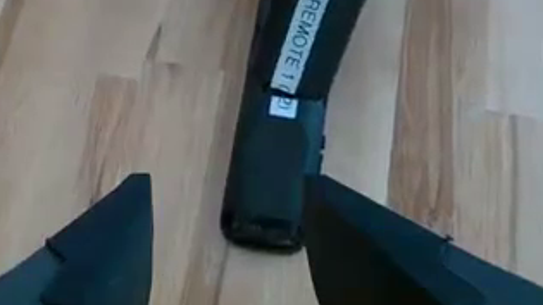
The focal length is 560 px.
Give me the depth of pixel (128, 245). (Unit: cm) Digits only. 7.5
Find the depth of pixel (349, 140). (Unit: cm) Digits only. 29.1
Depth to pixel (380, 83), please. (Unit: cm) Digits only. 30.1
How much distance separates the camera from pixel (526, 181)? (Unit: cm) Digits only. 29.4
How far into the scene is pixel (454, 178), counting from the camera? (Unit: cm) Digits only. 29.1
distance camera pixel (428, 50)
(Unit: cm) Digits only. 30.9
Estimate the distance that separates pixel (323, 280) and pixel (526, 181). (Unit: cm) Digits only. 22.5
